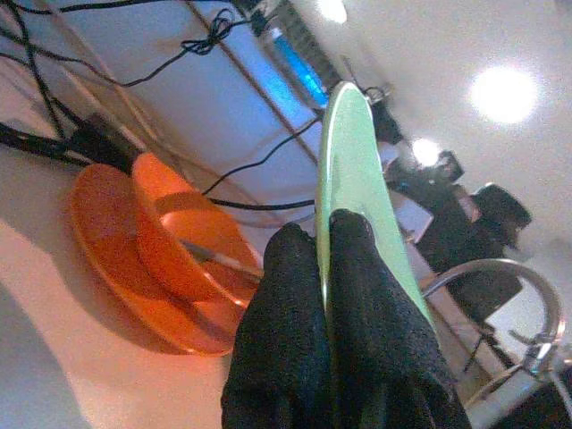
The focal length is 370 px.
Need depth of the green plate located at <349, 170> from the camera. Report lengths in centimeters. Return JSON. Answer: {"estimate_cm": 16.3}
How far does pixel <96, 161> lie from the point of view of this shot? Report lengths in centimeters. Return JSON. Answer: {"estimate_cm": 37.6}
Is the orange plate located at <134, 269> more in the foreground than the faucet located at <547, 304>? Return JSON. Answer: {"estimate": true}
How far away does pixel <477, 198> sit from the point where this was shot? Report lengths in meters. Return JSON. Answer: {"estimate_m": 0.786}
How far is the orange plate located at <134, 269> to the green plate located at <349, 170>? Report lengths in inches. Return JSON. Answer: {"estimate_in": 8.3}
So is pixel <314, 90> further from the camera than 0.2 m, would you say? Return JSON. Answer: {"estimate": true}
